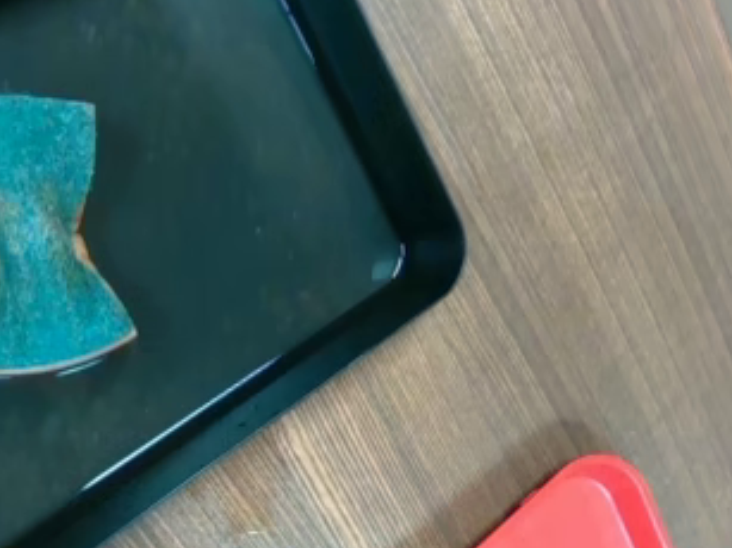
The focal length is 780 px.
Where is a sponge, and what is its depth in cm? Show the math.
Location: (32, 237)
Edges: (0, 94), (52, 371)
Apparent span = sqrt((52 - 0)^2 + (371 - 94)^2) = 282 px
Real span: about 9.2 cm
Distance from the camera = focal length * real span / apparent span = 780 * 9.2 / 282 = 25.4 cm
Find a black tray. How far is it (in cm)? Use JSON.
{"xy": [280, 184], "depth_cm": 33.2}
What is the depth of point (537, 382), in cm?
41.1
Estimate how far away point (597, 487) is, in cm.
43.0
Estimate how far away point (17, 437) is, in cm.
28.4
